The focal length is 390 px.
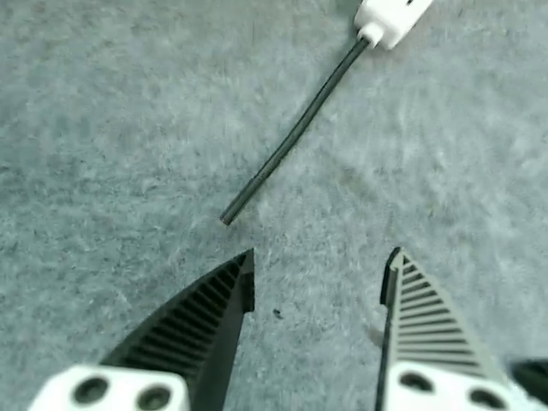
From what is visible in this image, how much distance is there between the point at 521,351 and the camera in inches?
8.15

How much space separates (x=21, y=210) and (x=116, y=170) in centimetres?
4.6

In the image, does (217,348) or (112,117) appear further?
(112,117)

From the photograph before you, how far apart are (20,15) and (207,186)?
4.81 inches

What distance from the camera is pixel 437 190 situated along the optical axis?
0.682ft

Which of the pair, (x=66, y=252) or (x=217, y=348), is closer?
(x=217, y=348)

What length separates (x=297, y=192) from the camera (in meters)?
0.20

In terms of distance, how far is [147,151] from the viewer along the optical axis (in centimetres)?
19.0

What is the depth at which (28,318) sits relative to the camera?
17.8cm

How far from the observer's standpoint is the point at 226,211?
0.19m

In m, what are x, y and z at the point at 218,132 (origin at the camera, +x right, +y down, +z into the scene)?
(-0.024, -0.035, 0.195)

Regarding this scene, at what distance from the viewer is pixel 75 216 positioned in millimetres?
184

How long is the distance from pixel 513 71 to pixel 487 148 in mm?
47

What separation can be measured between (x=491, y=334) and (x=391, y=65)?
0.15 meters

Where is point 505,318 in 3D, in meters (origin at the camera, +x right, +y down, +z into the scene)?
(0.127, 0.062, 0.207)

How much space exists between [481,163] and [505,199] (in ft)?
0.08

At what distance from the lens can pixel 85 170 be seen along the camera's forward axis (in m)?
0.19

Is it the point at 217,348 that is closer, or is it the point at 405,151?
the point at 217,348

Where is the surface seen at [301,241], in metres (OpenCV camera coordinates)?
(0.018, 0.021, 0.198)

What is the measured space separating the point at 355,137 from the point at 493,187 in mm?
81

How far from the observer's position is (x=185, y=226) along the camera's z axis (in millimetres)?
190
